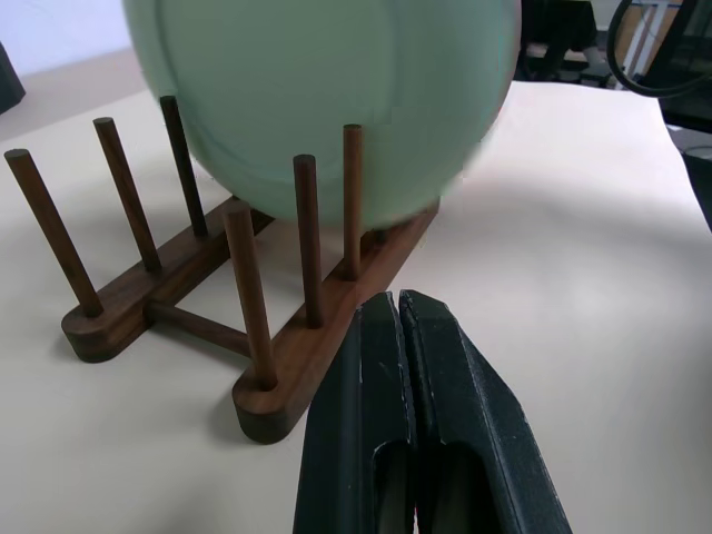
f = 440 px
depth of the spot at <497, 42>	16 cm
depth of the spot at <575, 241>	29 cm
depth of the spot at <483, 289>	25 cm
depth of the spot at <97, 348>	19 cm
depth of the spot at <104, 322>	20 cm
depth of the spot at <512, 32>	16 cm
